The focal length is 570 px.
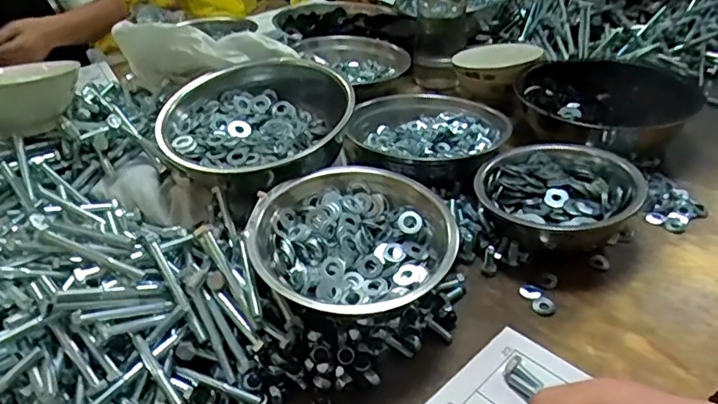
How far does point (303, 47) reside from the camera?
0.974 m

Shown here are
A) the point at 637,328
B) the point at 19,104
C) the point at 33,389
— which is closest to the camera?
the point at 33,389

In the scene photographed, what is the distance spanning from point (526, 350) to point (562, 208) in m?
0.204

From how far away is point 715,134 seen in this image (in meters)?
0.818

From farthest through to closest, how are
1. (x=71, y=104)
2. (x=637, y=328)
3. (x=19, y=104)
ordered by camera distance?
(x=71, y=104), (x=19, y=104), (x=637, y=328)

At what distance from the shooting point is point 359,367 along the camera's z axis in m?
0.505

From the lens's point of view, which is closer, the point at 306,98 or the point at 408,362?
the point at 408,362

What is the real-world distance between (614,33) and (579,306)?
623mm

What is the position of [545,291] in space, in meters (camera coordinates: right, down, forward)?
(0.191, 0.092, 0.583)

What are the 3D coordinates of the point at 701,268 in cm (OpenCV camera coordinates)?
(36.4, 7.1, 60.4)

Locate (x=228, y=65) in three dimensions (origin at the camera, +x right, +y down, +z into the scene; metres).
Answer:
(-0.168, -0.174, 0.727)

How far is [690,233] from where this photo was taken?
653mm

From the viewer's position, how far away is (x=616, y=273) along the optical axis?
0.608 metres

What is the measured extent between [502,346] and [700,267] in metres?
0.261

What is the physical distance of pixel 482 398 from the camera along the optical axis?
471 mm

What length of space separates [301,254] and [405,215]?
0.362 ft

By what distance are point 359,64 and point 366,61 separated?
0.046 feet

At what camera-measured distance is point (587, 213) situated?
0.632 m

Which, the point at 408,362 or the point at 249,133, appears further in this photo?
the point at 249,133

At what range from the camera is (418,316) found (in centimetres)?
54.4

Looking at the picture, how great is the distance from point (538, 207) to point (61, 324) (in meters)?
0.495

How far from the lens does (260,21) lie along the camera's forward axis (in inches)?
53.25

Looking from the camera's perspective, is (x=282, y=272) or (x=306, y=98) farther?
(x=306, y=98)
